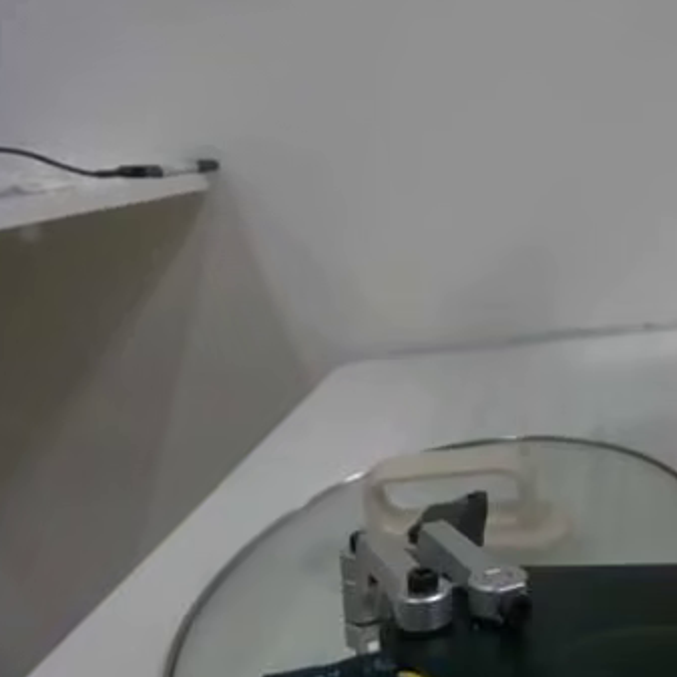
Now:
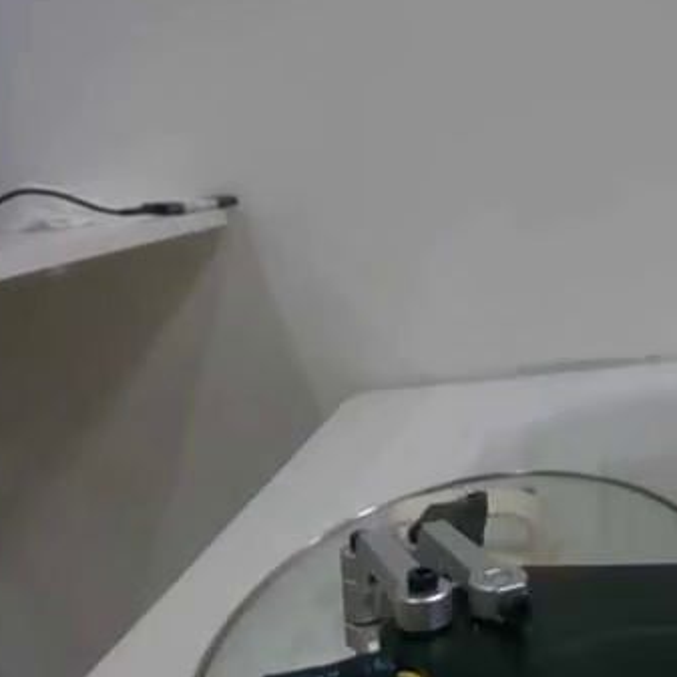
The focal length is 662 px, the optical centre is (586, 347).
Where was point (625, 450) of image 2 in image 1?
[619, 414]
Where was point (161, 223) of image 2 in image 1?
[138, 187]
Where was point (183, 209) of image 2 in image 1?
[161, 173]
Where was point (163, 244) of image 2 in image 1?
[140, 206]
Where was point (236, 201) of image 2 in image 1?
[217, 166]
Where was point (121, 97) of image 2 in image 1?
[95, 56]
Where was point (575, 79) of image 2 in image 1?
[566, 34]
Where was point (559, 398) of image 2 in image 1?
[552, 364]
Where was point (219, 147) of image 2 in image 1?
[200, 108]
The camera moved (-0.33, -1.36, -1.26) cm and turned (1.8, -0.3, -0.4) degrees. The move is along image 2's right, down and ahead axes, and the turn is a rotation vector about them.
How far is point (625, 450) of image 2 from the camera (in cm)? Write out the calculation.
Match in image 1: (619, 414)
Lens distortion: small
Without the rotation = (619, 414) rotated by (-1.8, 0.3, 0.4) degrees = (622, 435)
Disparity in y = 435 − 450 = -15 px
Pixels from centre = 435 − 347 = 88 px
Depth = (focal length × move down − pixels from centre × move ahead) ÷ disparity = (662 × (-1.36) − 88 × (-1.26)) ÷ (-15) = (-900.32 − (-110.88)) ÷ (-15) = -789.44 ÷ (-15) = 52.6 cm
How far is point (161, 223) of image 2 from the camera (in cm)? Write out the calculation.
Match in image 1: (138, 187)
Lens distortion: too large to triangulate
Estimated depth ≈ 58.0 cm
